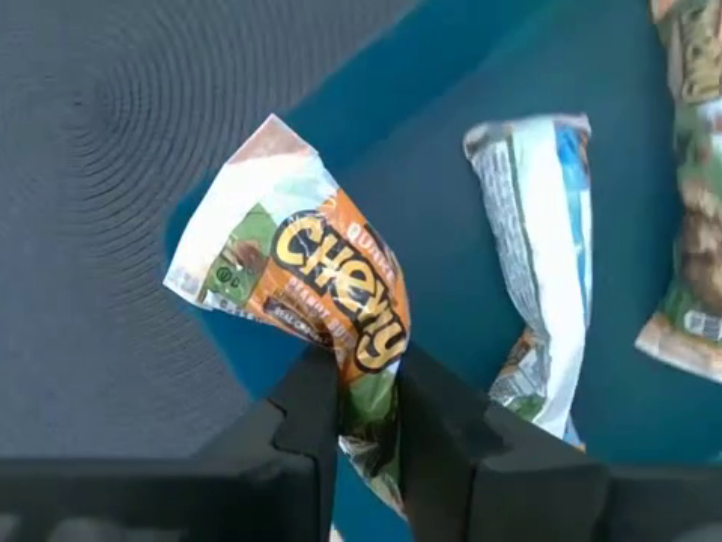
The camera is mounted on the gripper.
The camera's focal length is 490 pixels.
point (x=480, y=404) z distance from camera (inches): 2.8
estimated depth of the orange-green granola bar at (x=291, y=271) (inches): 3.5
point (x=444, y=467) / the orange-green granola bar at (x=291, y=271) distance (inches): 1.6
point (x=694, y=267) depth (inches): 6.3
point (x=647, y=298) or point (x=444, y=467) in front: point (x=444, y=467)
closest to lens, point (x=712, y=453) or point (x=358, y=262): point (x=358, y=262)
